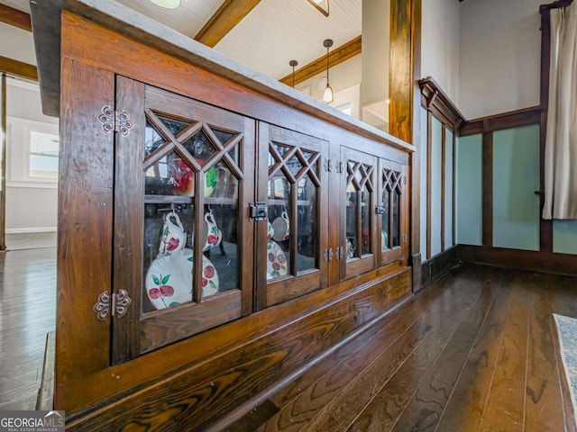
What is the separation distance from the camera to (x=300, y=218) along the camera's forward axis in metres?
1.11

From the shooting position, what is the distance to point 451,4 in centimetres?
292

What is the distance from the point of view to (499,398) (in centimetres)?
88

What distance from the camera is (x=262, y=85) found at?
2.79 ft

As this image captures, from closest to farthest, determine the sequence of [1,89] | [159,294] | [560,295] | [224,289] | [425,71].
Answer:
[159,294] < [224,289] < [560,295] < [425,71] < [1,89]

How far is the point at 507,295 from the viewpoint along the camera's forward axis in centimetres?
192

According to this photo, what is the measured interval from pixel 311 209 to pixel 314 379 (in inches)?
26.7

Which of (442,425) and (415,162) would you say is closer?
(442,425)

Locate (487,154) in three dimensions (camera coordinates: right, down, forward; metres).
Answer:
(2.30, -0.71, 2.95)

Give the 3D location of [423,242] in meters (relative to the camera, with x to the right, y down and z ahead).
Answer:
(1.14, 0.22, 2.15)

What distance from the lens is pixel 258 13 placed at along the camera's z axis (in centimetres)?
330

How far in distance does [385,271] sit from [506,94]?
2839mm

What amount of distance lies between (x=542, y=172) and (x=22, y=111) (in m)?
8.10

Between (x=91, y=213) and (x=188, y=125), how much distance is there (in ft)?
1.10

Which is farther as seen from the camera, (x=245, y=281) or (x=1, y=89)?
(x=1, y=89)

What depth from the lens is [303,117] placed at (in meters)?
1.05

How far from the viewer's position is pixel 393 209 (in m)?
1.75

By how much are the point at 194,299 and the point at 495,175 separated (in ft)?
11.4

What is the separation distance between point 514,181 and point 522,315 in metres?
1.93

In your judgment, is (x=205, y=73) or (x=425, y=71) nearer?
(x=205, y=73)

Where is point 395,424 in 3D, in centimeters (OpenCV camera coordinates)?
(32, 63, 77)

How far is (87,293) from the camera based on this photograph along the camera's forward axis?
1.81 feet

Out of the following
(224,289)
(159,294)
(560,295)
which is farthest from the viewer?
(560,295)
